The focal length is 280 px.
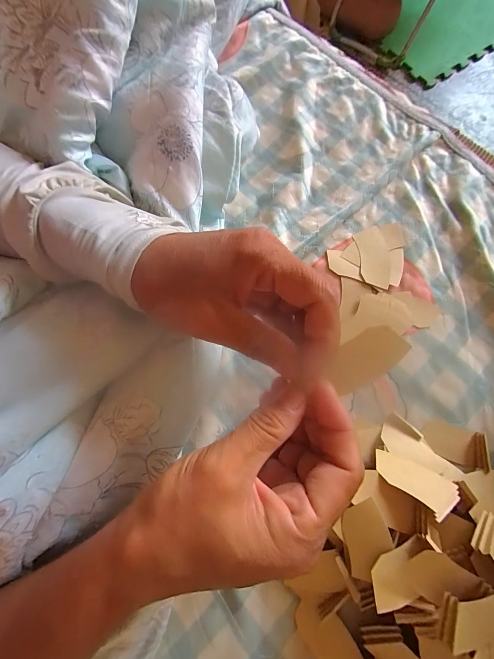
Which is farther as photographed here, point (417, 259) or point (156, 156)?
point (417, 259)

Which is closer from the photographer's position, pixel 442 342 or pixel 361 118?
pixel 442 342

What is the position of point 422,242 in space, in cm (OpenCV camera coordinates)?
(15.9, -7.9, 25.3)

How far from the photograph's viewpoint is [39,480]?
0.157 meters

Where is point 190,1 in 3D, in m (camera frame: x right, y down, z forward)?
(-0.046, -0.265, 0.226)

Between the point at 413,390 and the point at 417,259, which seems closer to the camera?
the point at 413,390

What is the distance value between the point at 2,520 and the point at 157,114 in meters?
0.282

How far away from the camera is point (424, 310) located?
0.786 feet

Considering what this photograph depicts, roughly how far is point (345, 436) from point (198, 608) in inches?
6.76

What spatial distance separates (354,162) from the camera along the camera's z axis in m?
0.281

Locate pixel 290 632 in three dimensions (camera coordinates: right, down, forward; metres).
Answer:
(0.029, 0.198, 0.183)

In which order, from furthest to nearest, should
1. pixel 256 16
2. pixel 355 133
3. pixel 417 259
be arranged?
pixel 256 16 → pixel 355 133 → pixel 417 259

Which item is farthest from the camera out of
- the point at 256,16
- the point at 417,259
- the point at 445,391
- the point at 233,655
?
the point at 256,16

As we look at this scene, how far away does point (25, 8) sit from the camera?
0.200 m

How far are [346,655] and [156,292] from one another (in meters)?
0.248

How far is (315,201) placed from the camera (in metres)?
0.274

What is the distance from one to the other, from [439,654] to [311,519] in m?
0.127

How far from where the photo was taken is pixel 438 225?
0.258 m

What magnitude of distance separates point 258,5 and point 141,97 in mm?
234

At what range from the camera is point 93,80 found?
0.195m

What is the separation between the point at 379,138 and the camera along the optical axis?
0.939 ft

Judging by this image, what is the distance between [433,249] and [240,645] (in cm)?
33.3

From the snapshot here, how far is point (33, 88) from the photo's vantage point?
0.699 ft
